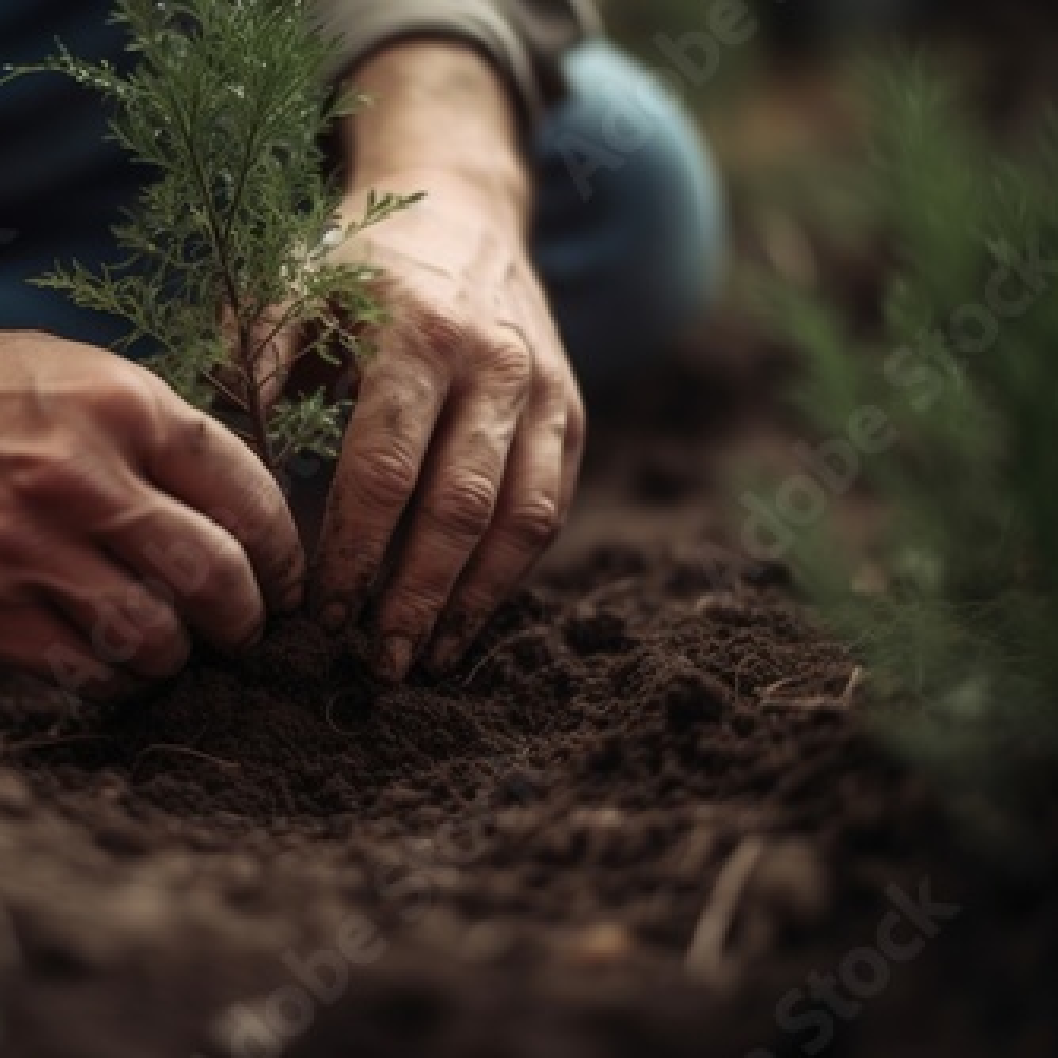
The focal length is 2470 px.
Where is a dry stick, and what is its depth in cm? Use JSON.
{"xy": [720, 913], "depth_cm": 61.9}
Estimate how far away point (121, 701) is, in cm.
75.9
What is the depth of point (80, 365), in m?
0.709
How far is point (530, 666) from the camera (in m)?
0.797
